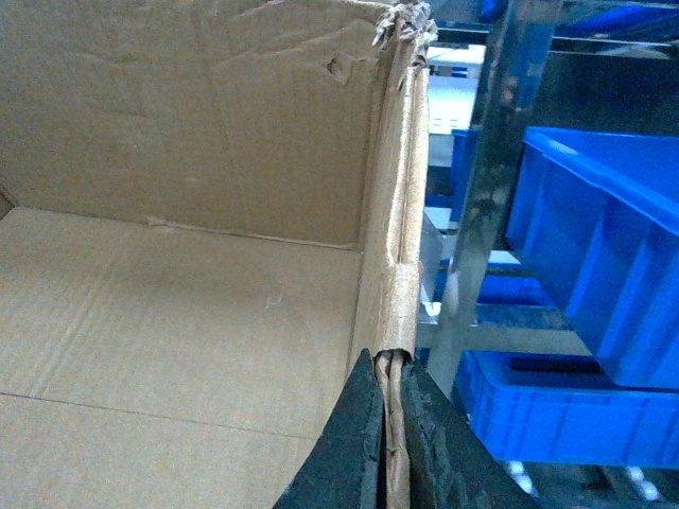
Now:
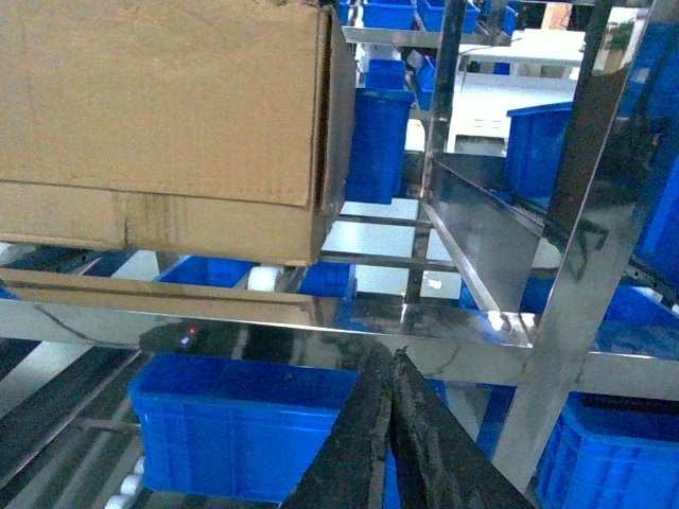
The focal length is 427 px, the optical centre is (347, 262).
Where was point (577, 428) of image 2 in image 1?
[493, 382]
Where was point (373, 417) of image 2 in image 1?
on the gripper
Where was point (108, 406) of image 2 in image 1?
hidden
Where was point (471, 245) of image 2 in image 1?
hidden
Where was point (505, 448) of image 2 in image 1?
hidden
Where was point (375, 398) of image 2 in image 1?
on the gripper
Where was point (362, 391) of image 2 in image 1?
on the gripper
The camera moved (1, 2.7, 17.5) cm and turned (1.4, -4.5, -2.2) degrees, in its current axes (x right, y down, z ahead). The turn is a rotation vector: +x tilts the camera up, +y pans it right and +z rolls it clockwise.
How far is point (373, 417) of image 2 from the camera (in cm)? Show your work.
Same point in image 1: it moves with the camera, so can't triangulate
Depth: about 7.4 cm
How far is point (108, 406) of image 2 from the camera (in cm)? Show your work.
Same point in image 1: hidden, so can't triangulate
Depth: about 86.6 cm
